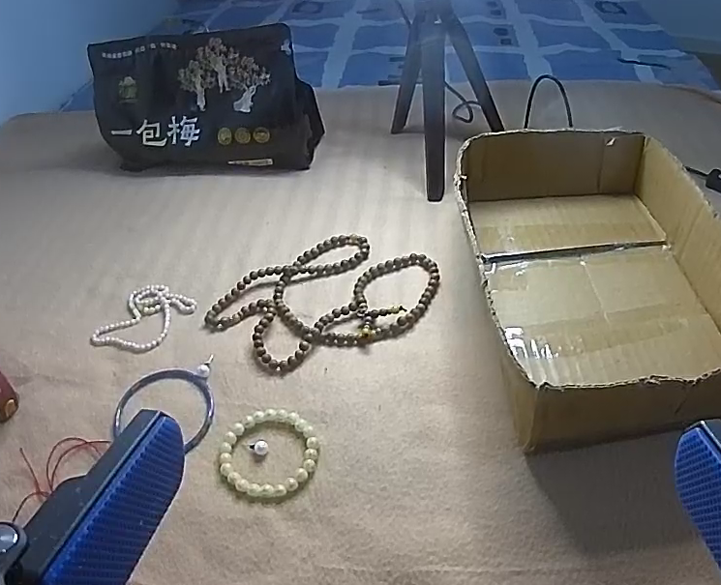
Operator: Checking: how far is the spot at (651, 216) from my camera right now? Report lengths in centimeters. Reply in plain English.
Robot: From the lens, the spot at (651, 216) is about 45.4cm away.
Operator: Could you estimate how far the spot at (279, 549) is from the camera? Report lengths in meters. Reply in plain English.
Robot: The depth of the spot at (279, 549) is 0.296m.
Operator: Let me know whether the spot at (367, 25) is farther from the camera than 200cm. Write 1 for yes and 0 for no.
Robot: 0
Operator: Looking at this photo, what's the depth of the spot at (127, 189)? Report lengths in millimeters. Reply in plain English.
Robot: Looking through the camera, the spot at (127, 189) is about 588mm away.
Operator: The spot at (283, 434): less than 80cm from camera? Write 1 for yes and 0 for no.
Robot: 1
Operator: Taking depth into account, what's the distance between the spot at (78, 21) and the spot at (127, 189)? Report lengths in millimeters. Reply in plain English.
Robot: The spot at (78, 21) and the spot at (127, 189) sit about 517mm from each other.
